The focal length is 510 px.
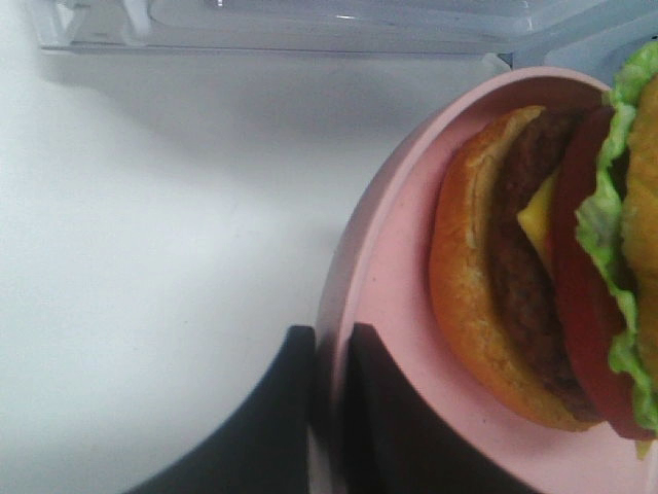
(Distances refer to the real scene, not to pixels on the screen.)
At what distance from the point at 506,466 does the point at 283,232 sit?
162 millimetres

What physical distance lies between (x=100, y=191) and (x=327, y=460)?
0.168 meters

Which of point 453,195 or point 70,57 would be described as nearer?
point 453,195

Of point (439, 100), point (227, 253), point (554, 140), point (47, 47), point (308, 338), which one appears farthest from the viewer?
point (439, 100)

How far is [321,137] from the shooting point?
0.307m

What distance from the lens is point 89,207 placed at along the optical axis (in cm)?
21.9

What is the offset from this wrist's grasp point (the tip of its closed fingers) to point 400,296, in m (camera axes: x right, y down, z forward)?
(0.019, -0.013, 0.018)

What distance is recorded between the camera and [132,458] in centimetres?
21.2

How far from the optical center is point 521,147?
0.443 feet

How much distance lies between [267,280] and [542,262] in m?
0.167

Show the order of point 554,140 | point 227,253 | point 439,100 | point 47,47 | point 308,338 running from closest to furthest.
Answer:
point 308,338 < point 554,140 < point 47,47 < point 227,253 < point 439,100

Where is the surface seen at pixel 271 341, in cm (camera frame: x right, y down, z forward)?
(-2.9, 5.7, 26.0)

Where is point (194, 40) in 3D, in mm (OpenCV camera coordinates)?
(-67, -93, 258)

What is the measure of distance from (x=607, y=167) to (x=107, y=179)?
0.194m

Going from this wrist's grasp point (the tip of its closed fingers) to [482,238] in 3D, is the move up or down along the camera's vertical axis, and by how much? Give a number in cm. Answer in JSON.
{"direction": "up", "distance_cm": 2.8}

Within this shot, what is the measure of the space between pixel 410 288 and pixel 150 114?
0.534 ft

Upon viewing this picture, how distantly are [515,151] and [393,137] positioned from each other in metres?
0.214

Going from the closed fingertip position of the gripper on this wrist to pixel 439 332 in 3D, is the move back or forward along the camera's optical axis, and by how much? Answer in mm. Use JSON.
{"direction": "forward", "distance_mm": 26}

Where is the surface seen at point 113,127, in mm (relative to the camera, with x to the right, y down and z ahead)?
(-96, -45, 231)

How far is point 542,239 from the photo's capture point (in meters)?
0.120

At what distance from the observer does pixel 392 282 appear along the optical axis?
0.449ft

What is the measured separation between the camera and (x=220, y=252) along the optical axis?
0.253 metres

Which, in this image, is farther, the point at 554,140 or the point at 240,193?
the point at 240,193

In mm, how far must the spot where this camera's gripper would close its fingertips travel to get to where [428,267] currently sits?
42

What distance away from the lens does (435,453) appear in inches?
2.77

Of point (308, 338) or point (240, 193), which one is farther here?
point (240, 193)

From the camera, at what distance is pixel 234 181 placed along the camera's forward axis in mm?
265
